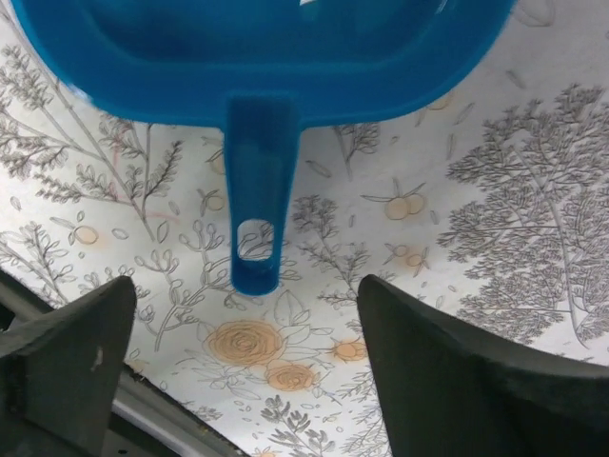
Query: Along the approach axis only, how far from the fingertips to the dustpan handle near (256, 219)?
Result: 0.016 meters
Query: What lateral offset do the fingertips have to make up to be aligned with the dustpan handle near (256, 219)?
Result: right by 0.004 meters
